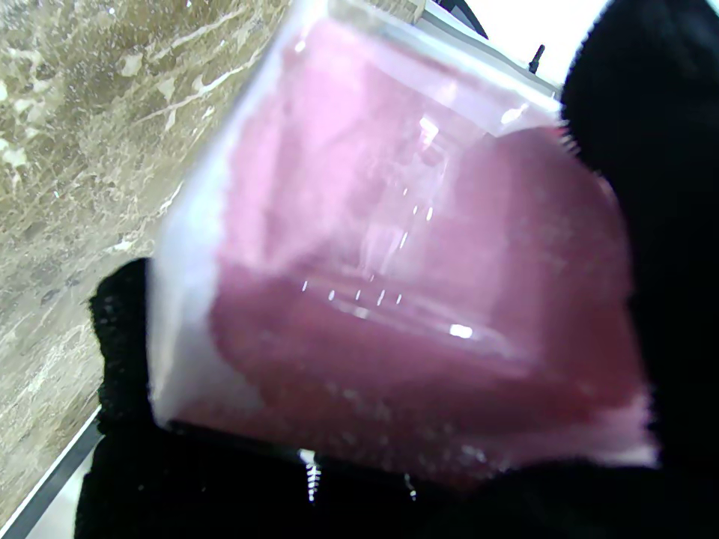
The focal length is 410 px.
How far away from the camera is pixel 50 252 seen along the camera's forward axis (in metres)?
0.228

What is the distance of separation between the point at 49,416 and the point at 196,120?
272mm

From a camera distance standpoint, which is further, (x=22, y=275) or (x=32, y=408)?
(x=32, y=408)

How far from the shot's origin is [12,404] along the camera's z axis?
277 millimetres

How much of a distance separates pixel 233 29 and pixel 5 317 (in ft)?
0.709

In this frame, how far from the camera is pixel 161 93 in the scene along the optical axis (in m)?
0.236

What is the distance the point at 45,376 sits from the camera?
0.295m

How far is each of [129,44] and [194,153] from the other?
0.384 ft

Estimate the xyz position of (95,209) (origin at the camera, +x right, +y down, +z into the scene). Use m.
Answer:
(-0.156, -0.036, 0.242)

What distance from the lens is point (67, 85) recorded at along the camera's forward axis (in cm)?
17.6

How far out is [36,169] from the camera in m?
0.187

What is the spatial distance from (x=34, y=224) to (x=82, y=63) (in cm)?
8.5

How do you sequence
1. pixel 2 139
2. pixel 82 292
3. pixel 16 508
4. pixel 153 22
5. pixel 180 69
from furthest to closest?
pixel 16 508
pixel 82 292
pixel 180 69
pixel 153 22
pixel 2 139

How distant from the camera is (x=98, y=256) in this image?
10.76 inches

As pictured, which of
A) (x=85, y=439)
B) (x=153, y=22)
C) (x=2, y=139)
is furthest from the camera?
(x=85, y=439)

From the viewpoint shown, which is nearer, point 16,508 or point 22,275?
point 22,275

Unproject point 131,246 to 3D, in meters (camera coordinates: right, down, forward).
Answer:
(-0.169, -0.017, 0.305)

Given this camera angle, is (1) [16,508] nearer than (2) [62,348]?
No

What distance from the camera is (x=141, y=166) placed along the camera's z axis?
0.259 metres

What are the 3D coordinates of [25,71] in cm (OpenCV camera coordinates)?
(-12.8, -7.6, 15.6)

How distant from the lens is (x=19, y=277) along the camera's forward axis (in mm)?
216

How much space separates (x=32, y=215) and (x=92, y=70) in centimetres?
7.7

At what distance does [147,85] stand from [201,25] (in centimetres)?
4.8
